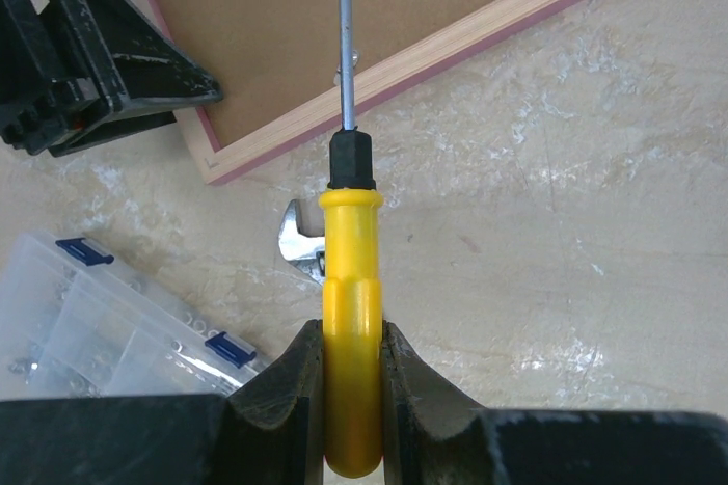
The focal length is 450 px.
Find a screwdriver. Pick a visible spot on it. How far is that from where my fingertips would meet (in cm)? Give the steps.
Where the fingertips would meet: at (355, 335), depth ≈ 14.8 cm
Screwdriver: at (351, 201), depth ≈ 12.7 cm
Forward = object depth − fingertip depth = 12.7 − 14.8 = -2.1 cm
Right of the fingertips ≈ -0.1 cm
Down from the fingertips ≈ -4.1 cm
Straight-line distance = √(forward² + right² + down²) = √((-2.1)² + (-0.1)² + (-4.1)²) = 4.6 cm
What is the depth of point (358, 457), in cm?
11.5
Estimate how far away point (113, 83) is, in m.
0.200
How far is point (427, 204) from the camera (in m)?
0.273
